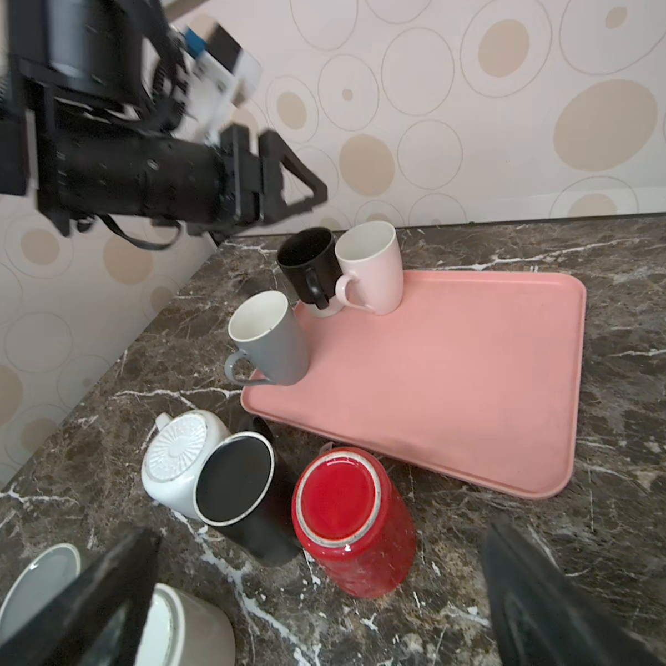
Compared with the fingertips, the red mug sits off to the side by 26 mm to the right.
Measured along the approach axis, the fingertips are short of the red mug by 125 mm.
